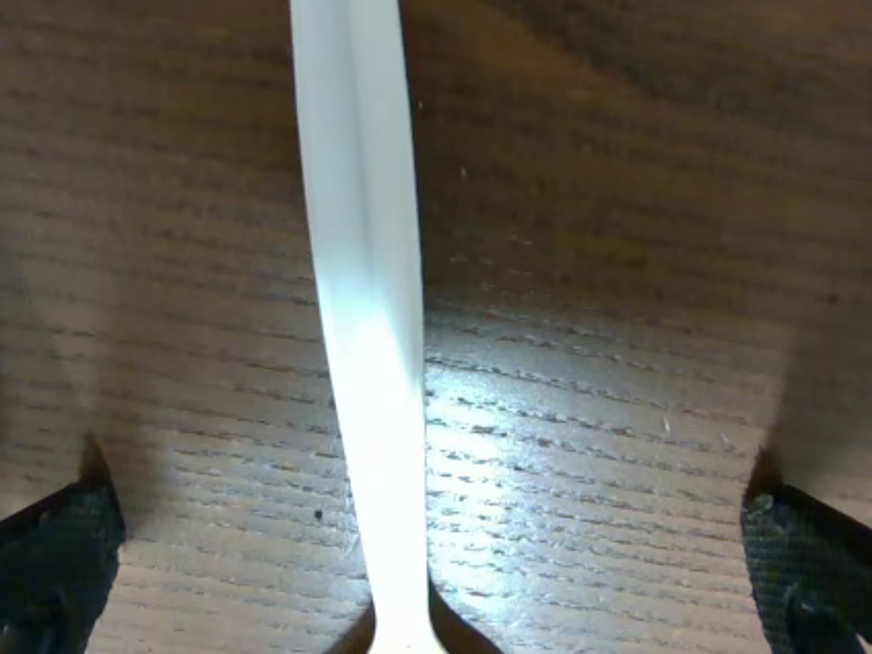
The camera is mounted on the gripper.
Tell me the sideways offset of the white spoon at x=351, y=97 relative to the end effector. (in millimeters) Reply in plain English. 6 millimeters left, approximately.
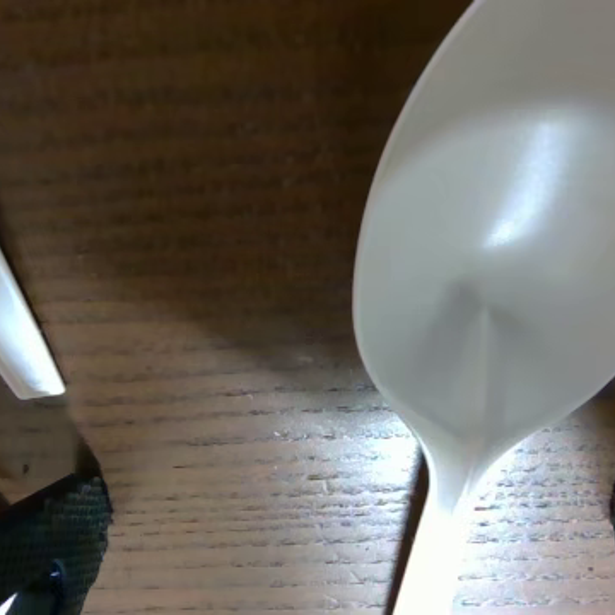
Tell me the sideways offset of the white spoon at x=538, y=195 relative to the end effector. (in millimeters) Reply in plain English. 23 millimeters right, approximately.
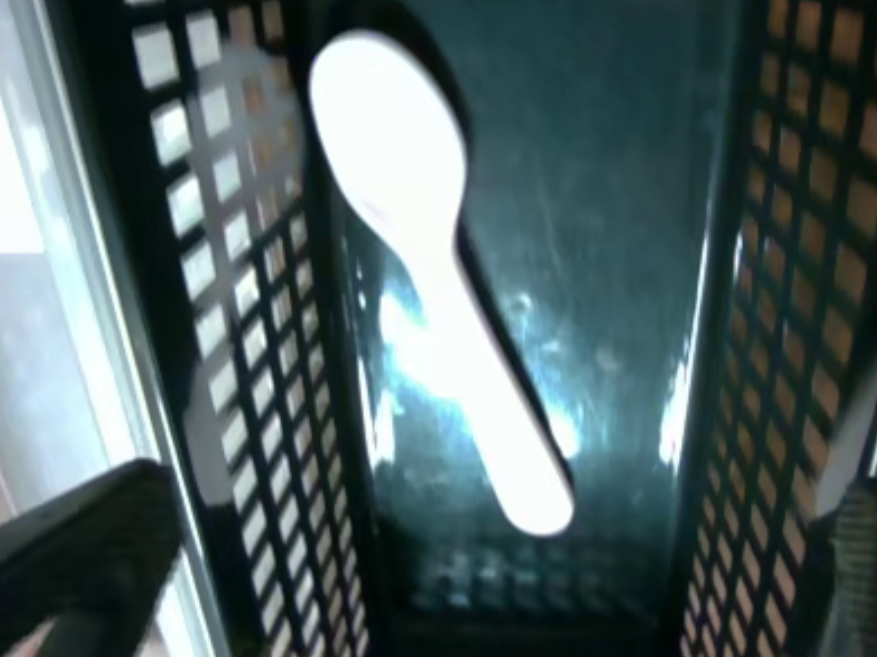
Tell me the sideways offset of the white spoon at x=386, y=124 relative to the end effector. (in millimeters) Reply in plain English. 29 millimeters left, approximately.
